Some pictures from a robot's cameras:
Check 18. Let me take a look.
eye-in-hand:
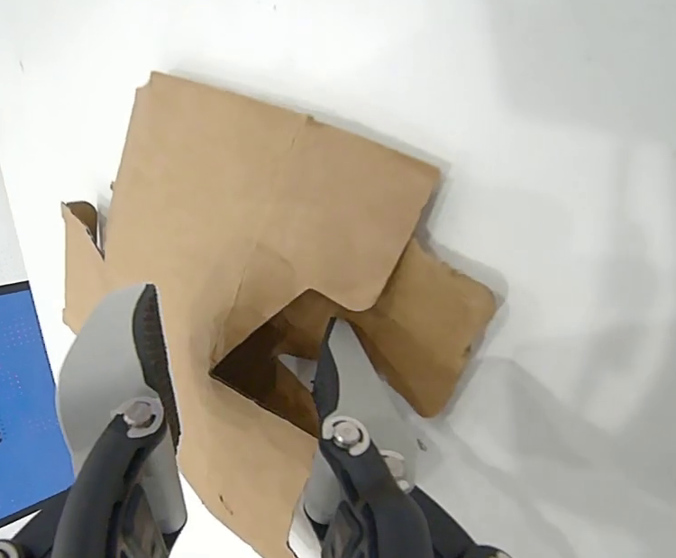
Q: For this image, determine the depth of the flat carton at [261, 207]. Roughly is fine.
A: 124mm
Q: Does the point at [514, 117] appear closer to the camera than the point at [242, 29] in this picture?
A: yes
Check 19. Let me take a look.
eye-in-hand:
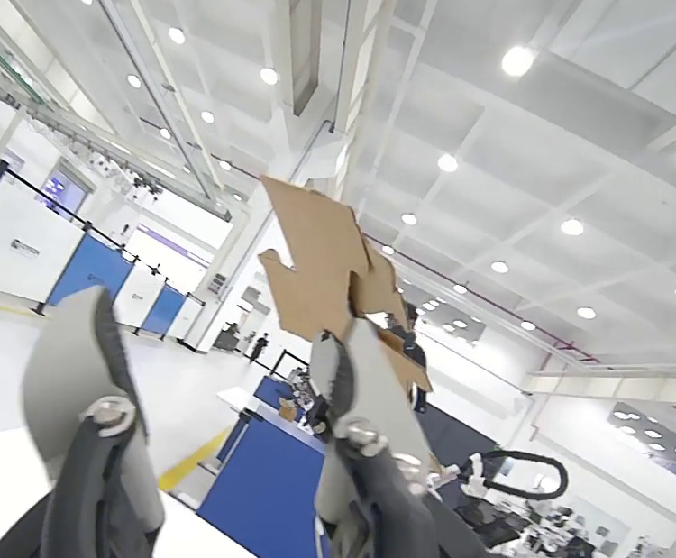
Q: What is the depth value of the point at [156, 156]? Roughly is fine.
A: 6262mm
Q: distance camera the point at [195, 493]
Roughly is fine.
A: 2360mm
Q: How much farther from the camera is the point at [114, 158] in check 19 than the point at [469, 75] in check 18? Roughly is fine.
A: 5775mm
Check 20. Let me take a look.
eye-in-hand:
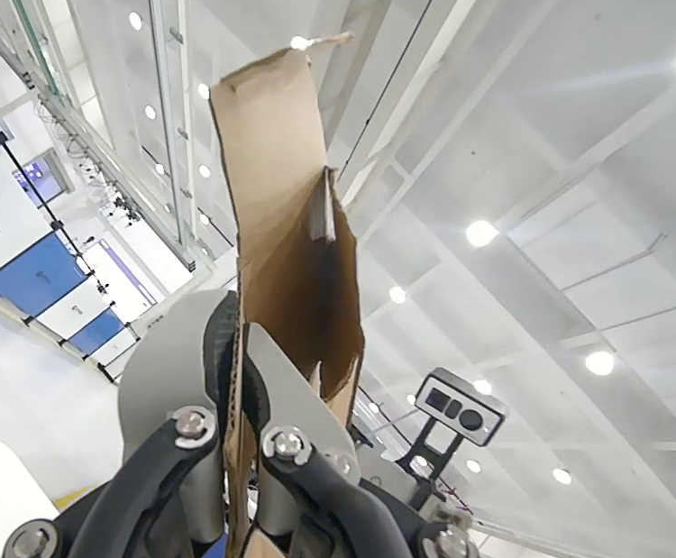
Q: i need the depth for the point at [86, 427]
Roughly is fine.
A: 3605mm
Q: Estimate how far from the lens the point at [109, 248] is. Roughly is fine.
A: 6001mm
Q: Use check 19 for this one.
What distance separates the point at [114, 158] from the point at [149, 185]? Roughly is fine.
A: 602mm
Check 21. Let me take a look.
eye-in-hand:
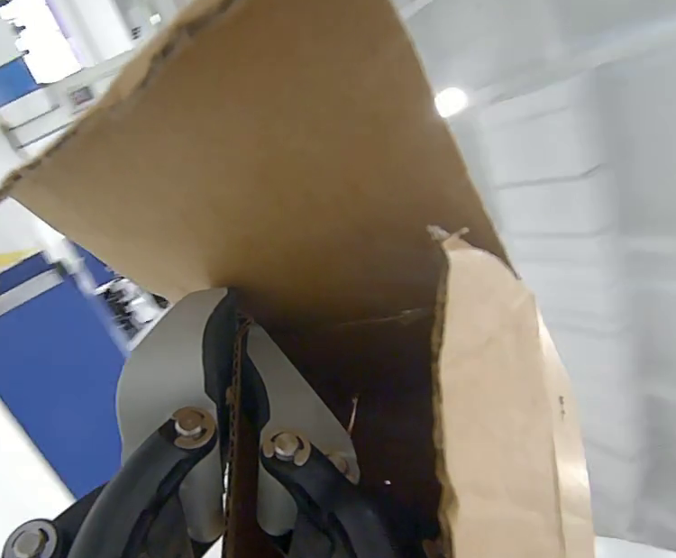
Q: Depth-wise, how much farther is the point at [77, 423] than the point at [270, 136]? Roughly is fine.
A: 922mm
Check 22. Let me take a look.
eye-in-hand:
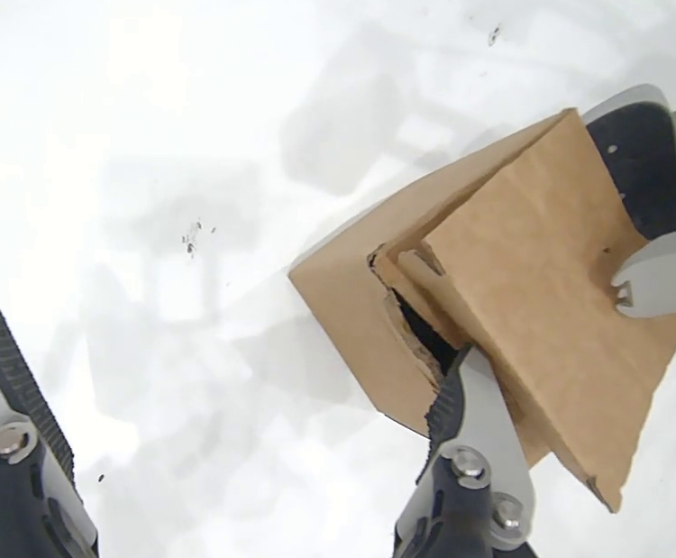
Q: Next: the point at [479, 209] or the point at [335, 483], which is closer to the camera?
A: the point at [479, 209]
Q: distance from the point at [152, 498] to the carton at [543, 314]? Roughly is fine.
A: 166mm
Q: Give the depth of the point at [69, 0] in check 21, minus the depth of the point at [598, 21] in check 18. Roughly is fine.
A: 5293mm
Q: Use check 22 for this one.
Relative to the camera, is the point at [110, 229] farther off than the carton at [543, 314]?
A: yes
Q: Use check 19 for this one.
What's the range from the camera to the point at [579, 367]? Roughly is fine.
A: 7118mm
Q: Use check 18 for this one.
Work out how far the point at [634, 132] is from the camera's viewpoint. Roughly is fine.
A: 82mm
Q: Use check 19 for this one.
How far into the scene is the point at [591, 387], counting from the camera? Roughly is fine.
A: 6880mm
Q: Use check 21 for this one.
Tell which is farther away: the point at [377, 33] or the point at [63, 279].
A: the point at [63, 279]
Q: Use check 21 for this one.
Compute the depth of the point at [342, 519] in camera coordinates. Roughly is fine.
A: 71mm
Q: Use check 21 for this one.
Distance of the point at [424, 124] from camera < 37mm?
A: no
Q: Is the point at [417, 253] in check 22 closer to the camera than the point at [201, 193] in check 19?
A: yes
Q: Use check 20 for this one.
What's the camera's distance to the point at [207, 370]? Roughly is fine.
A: 102mm
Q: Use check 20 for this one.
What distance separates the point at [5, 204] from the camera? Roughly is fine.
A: 3326mm
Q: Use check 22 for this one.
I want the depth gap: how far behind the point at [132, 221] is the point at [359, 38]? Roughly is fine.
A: 38mm
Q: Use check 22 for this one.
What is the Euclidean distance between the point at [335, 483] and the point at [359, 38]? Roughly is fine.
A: 206mm
